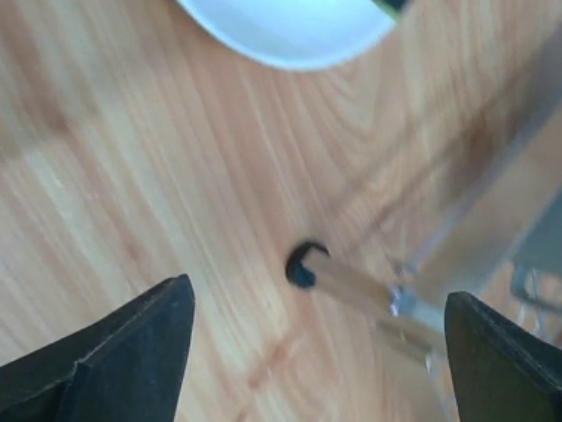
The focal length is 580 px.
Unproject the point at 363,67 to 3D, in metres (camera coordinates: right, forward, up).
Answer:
(0.038, 0.268, 0.066)

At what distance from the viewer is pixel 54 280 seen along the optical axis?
20.3 centimetres

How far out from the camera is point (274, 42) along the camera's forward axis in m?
0.216

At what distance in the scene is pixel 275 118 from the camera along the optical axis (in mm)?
244

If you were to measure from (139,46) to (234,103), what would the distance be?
0.044 meters

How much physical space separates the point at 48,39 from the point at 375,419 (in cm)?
29.3

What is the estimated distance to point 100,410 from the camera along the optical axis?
9.1cm

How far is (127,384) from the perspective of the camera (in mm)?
103

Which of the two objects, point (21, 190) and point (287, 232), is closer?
point (21, 190)

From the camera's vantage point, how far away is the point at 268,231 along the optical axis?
260mm

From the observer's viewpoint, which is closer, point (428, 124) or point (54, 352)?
point (54, 352)

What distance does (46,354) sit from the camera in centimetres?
9.8

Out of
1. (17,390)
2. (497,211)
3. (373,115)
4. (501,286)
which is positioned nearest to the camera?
(17,390)

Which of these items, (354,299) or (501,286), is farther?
(501,286)

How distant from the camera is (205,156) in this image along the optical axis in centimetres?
22.8

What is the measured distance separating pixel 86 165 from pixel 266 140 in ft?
0.249

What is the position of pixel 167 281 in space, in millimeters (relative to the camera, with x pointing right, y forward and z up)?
(-29, 151, -18)

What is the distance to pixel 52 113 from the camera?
0.187 m

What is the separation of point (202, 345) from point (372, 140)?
0.416 ft

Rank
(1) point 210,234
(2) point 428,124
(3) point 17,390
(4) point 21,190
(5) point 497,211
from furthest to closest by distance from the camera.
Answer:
(2) point 428,124 > (5) point 497,211 > (1) point 210,234 > (4) point 21,190 > (3) point 17,390

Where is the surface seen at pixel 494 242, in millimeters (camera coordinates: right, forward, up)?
(94, 250, -14)

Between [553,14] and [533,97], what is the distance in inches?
2.07
